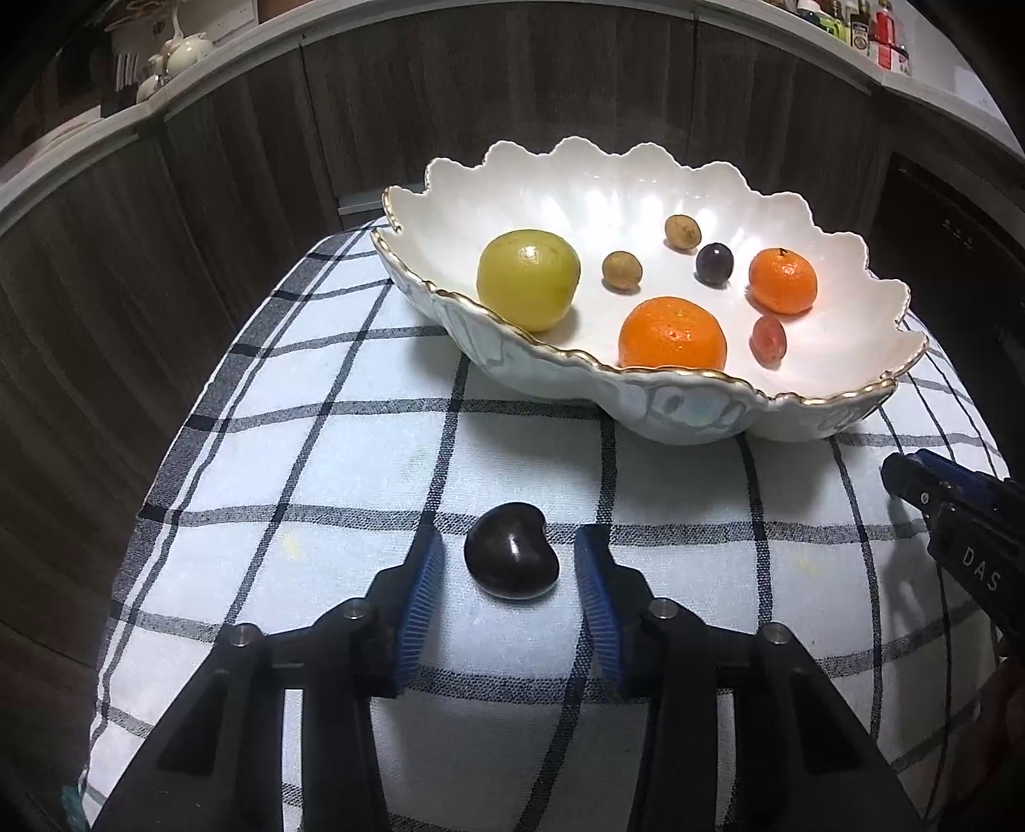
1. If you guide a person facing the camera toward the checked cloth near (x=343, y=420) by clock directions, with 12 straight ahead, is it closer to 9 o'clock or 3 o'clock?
3 o'clock
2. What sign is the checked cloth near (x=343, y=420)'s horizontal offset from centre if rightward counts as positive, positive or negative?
Negative
